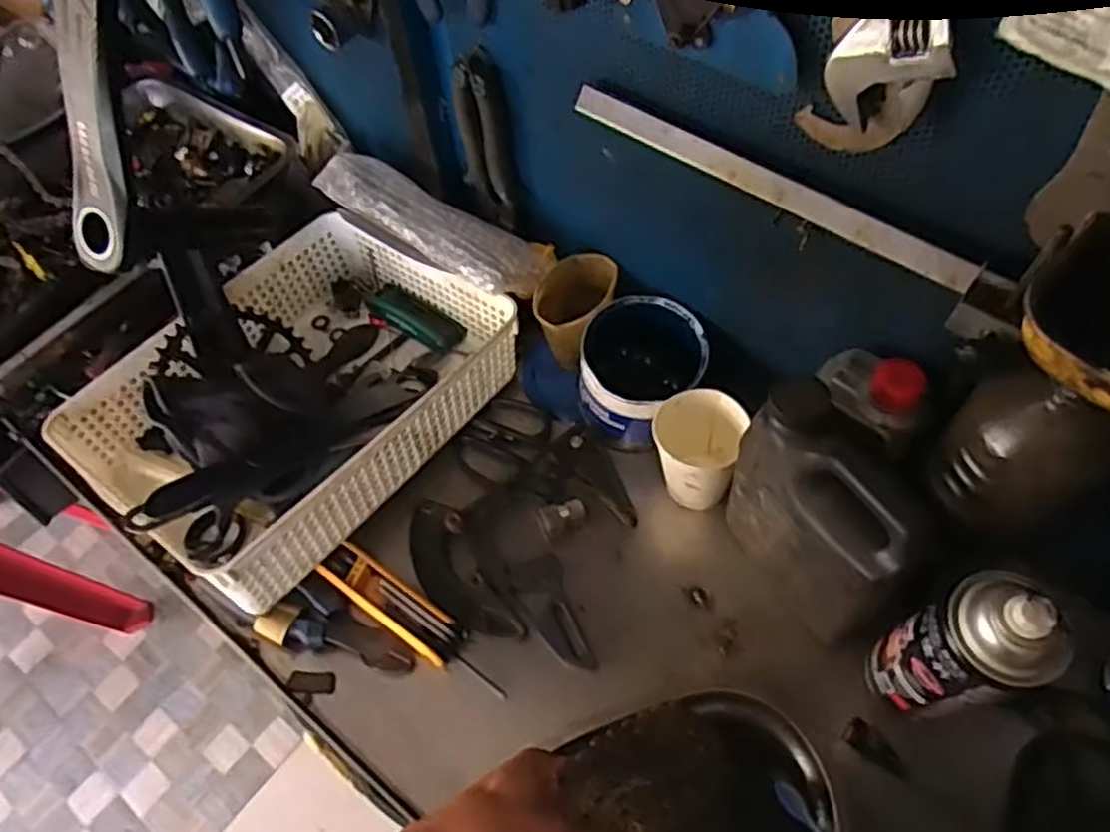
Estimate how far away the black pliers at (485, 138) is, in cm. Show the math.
Edge pixels: (476, 46), (508, 230)
Physical size across the view ≈ 15.9 cm
Size in pixels = √((508 - 476)² + (230 - 46)²) = 187 px
Focal length ≈ 750 px
Distance from the camera = focal length × physical size / size in pixels = 750 × 15.9 / 187 = 63.8 cm
